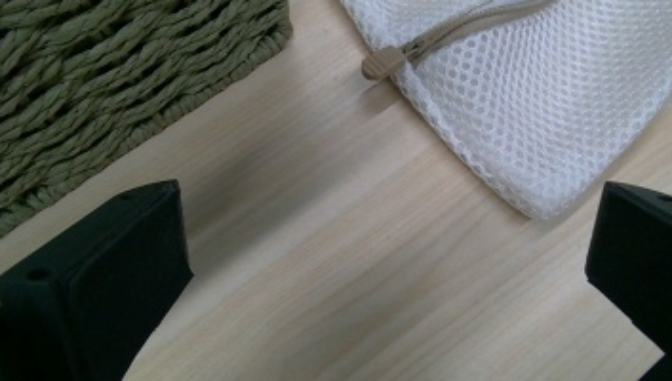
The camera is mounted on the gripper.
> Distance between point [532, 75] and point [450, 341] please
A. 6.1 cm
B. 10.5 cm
B. 10.5 cm
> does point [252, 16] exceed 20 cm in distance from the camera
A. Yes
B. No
B. No
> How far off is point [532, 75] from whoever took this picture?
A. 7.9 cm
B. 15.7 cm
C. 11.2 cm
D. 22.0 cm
B. 15.7 cm
